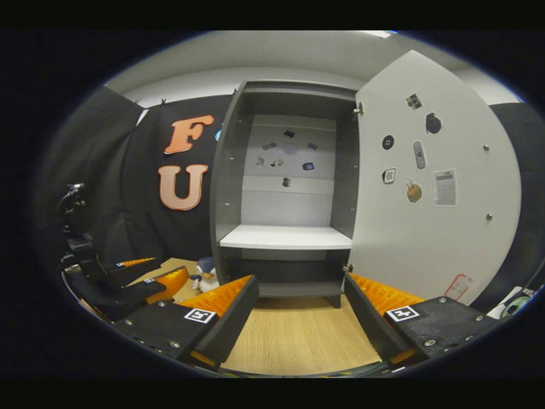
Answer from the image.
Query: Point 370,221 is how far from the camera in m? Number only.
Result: 0.36
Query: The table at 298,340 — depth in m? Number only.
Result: 0.37
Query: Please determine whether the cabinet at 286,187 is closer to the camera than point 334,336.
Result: No
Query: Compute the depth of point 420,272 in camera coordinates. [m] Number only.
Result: 0.18
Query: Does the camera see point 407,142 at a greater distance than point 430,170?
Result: Yes
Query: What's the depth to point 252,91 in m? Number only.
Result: 0.49
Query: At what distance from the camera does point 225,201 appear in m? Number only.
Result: 0.53
